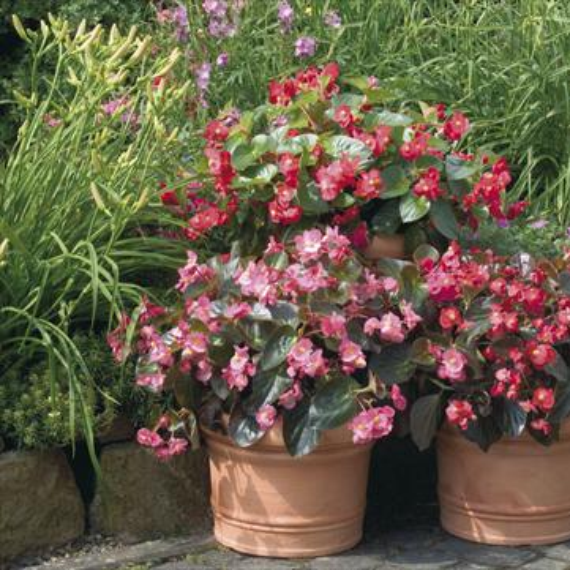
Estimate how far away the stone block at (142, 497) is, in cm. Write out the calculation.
Edge pixels: (92, 500), (209, 500)
Actual size ≈ 33.6 cm
Size in the image = 209 − 92 = 117 px
Focal length ≈ 1400 px
Distance = focal length × actual size ÷ size in the image = 1400 × 33.6 ÷ 117 = 402.1 cm
